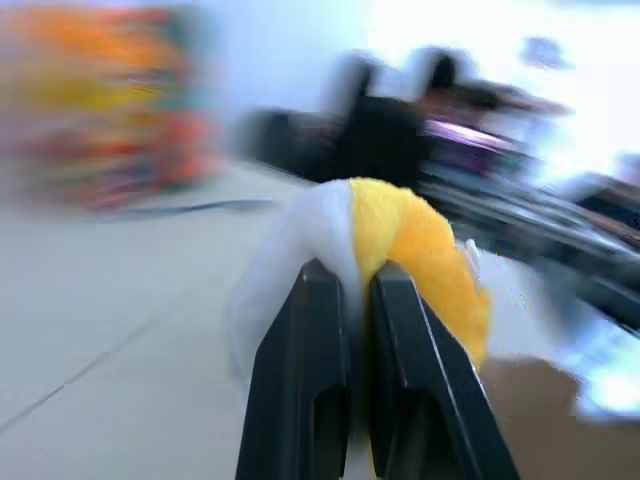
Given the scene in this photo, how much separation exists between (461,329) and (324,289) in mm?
48

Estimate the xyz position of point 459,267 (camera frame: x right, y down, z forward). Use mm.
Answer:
(37, 7, 105)

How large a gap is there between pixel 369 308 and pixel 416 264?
2.9 cm

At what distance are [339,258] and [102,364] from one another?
254mm

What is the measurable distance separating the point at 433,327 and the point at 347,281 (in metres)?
0.02

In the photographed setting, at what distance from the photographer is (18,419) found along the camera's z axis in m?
0.22

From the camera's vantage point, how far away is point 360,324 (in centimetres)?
7.4

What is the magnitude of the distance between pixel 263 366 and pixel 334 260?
2.8cm

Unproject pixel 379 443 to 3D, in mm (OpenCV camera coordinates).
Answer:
(10, 35, 68)

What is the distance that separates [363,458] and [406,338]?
0.101 feet

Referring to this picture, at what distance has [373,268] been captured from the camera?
0.08m

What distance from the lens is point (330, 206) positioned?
0.317ft

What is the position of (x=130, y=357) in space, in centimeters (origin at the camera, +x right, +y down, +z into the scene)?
(-13.5, 8.3, 28.0)

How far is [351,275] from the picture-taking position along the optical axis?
80mm

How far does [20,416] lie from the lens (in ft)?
0.73

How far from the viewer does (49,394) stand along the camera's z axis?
0.782ft

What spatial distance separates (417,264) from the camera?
99 mm

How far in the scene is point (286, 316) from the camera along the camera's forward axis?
0.07 meters
